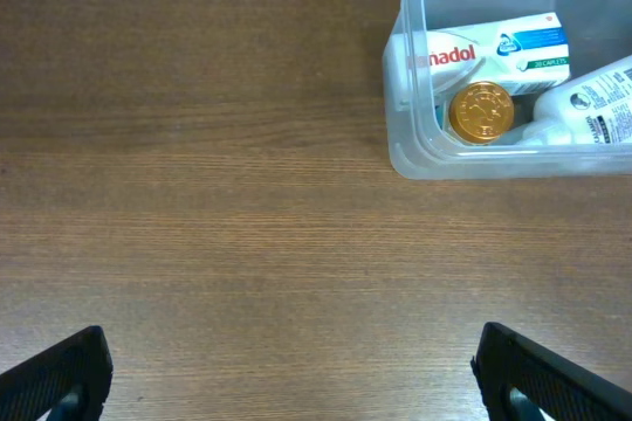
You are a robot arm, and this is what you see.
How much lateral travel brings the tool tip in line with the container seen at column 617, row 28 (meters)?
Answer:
Right: 0.263 metres
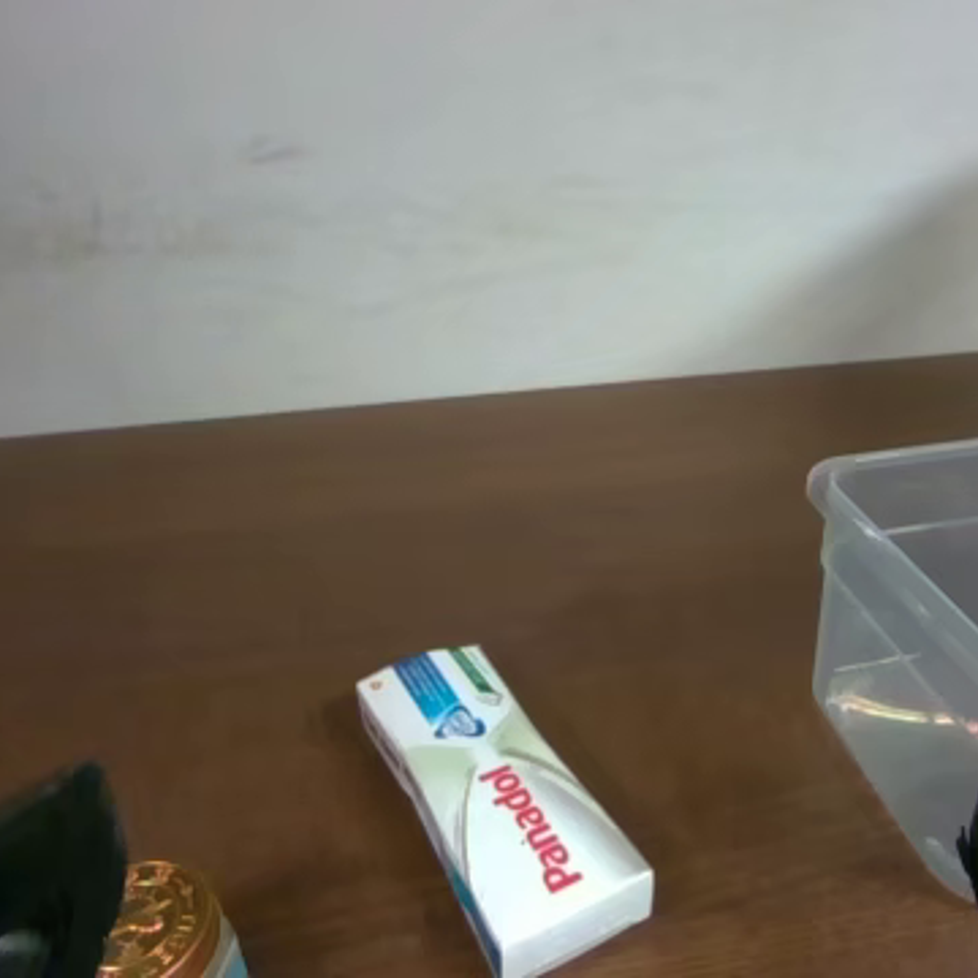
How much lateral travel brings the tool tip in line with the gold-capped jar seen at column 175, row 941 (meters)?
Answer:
Left: 0.092 metres
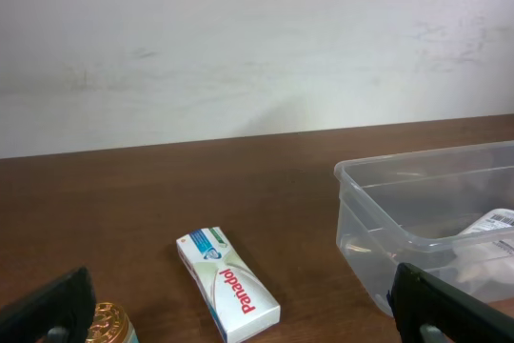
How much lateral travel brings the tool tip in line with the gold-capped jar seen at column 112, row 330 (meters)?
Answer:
Left: 0.092 metres
